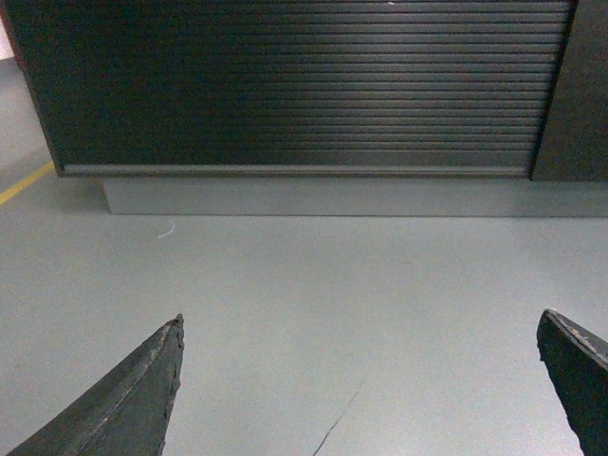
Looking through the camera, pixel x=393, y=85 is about 1060 mm away.
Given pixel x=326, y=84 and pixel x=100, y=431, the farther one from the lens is pixel x=326, y=84.
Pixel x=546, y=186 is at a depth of 1206 mm.
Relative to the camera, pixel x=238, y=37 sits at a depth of 1033 mm.
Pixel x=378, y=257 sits 1122 mm from the camera.
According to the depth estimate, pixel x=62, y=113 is 1167 mm from the camera.
